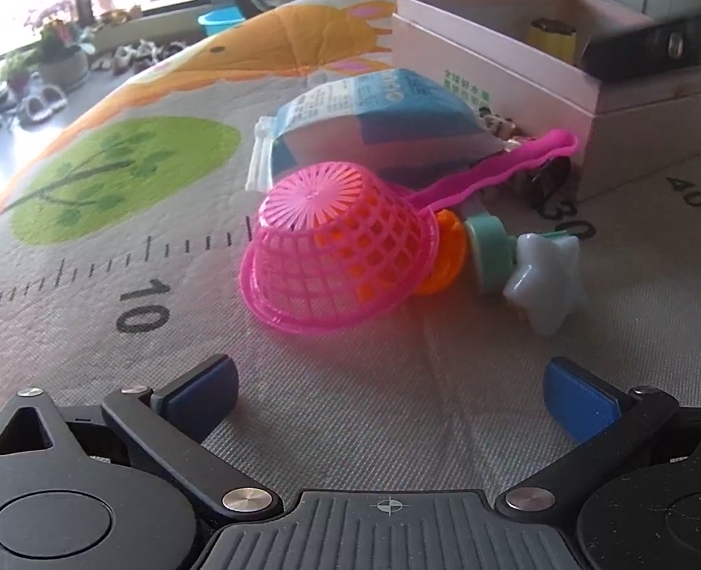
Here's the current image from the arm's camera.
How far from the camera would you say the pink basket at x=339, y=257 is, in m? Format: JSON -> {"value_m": 0.16}
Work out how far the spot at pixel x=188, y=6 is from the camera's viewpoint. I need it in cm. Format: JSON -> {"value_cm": 212}
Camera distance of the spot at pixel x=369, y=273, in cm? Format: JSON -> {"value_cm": 16}
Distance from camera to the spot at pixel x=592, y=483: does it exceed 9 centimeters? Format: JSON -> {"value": false}
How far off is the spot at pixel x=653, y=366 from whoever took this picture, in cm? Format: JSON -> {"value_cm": 16}
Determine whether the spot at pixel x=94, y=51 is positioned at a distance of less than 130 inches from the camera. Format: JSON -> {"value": true}
